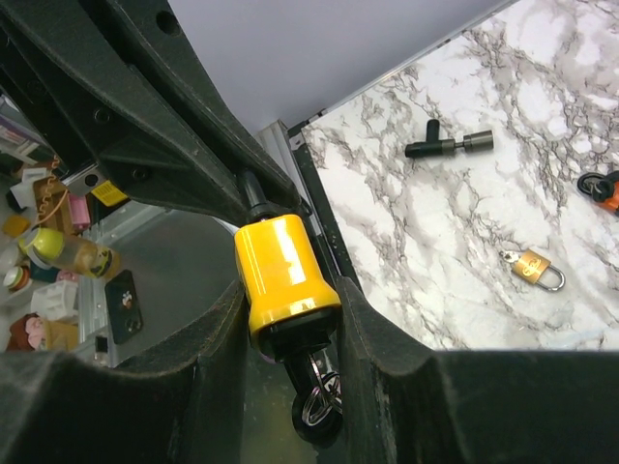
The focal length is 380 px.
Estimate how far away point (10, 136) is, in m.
2.047
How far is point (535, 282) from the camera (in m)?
0.473
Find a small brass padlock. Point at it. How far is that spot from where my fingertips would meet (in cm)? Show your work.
Where the fingertips would meet: pixel (296, 284), depth ≈ 14.9 cm
Small brass padlock: pixel (529, 265), depth ≈ 47.8 cm
Ahead = object depth − fingertip depth = 47.8 − 14.9 = 32.9 cm
Right of the fingertips ≈ 28.2 cm
Down from the fingertips ≈ 2.0 cm
Distance = √(ahead² + right² + down²) = √(32.9² + 28.2² + 2.0²) = 43.4 cm
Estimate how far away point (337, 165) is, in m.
0.679
